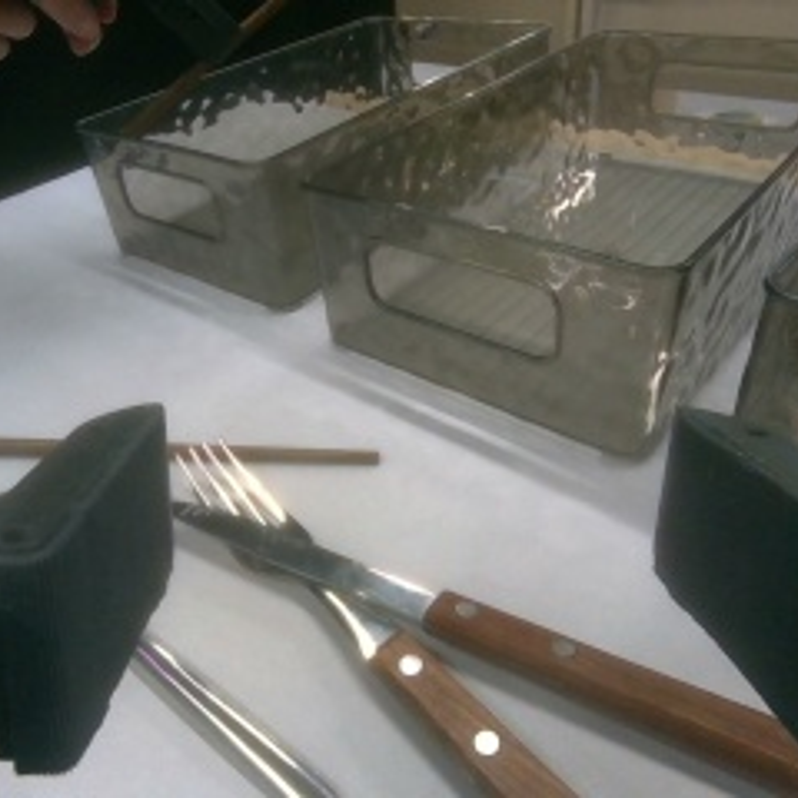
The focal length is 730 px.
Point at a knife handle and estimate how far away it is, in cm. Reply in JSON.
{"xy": [733, 736], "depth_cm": 16.4}
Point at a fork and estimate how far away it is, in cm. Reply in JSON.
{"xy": [483, 743], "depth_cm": 17.0}
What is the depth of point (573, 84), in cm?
43.1
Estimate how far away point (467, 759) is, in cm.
16.8
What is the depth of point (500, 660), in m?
0.190
